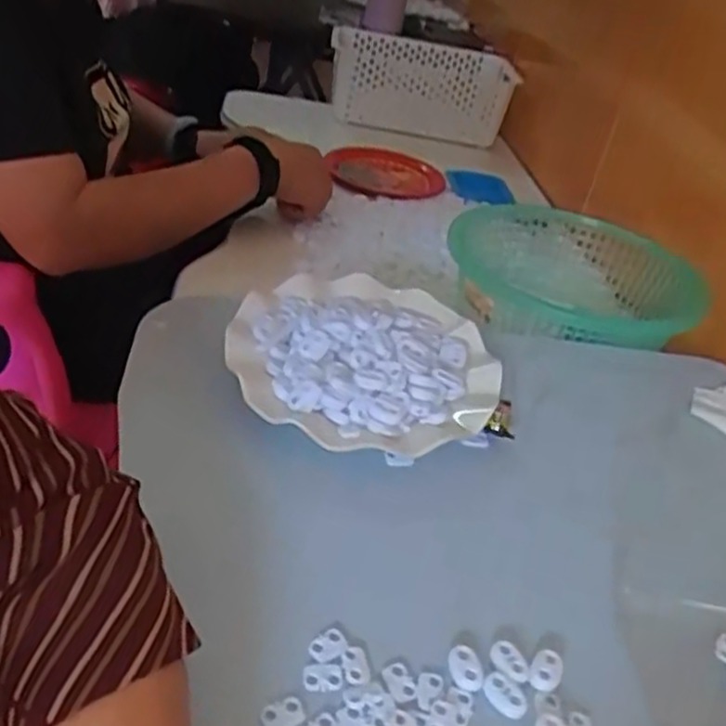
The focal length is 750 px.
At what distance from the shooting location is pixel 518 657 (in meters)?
0.358

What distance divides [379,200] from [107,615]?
79.1 centimetres

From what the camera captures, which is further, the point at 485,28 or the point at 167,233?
the point at 485,28

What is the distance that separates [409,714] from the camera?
13.02 inches

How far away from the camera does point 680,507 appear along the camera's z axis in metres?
0.472

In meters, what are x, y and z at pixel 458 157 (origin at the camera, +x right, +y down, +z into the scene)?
(0.167, -0.360, 1.308)

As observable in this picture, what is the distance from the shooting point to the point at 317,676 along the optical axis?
340 millimetres

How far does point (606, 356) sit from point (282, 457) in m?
0.302

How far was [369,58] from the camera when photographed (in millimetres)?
1257

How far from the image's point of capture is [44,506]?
29.5 cm

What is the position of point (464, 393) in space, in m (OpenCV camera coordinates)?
(0.069, 0.020, 0.505)

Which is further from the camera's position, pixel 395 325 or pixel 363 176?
pixel 363 176

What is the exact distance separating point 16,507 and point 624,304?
2.217 ft

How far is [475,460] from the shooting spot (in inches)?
19.26

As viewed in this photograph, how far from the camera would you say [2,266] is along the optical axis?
71.8 cm

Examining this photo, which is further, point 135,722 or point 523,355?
point 523,355

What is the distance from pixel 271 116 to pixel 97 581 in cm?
103.4

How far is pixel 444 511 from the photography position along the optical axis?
1.473ft

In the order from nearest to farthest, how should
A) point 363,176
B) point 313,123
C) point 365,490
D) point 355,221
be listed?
point 365,490, point 355,221, point 363,176, point 313,123

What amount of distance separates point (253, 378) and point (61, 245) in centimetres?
37.5

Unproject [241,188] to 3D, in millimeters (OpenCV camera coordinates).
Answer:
(-128, -184, 788)

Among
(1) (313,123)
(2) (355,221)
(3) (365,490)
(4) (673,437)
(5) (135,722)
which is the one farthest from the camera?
(1) (313,123)

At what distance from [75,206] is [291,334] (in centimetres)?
34.2
